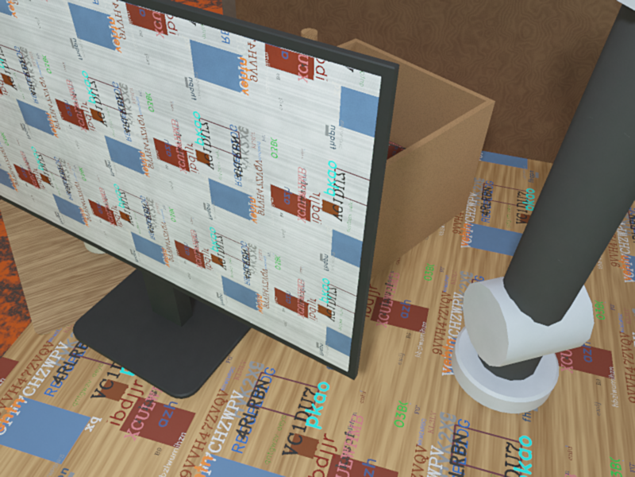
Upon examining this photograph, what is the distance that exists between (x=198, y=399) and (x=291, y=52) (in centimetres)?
49.4

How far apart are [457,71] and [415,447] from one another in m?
0.871

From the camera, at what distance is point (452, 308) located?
857 millimetres

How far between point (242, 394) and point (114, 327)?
21.5 centimetres

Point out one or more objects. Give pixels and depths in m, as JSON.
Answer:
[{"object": "monitor", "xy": [199, 176], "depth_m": 0.552}]

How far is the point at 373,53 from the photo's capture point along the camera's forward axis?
3.291ft

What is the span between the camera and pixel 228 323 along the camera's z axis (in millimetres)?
809

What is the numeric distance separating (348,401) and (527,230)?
0.320 metres

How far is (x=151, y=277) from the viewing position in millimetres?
759

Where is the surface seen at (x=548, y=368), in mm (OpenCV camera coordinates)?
(305, 172, 740)

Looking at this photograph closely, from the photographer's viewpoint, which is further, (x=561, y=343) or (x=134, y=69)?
(x=561, y=343)

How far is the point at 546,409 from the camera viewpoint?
0.736 meters

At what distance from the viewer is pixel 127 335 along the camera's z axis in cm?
79.0

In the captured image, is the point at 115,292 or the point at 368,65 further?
the point at 115,292

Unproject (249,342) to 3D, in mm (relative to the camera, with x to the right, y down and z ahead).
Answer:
(-97, 148, 801)

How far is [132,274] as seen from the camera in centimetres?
87.4

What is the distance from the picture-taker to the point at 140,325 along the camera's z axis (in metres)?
0.803

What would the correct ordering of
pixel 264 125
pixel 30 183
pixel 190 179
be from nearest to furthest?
pixel 264 125
pixel 190 179
pixel 30 183
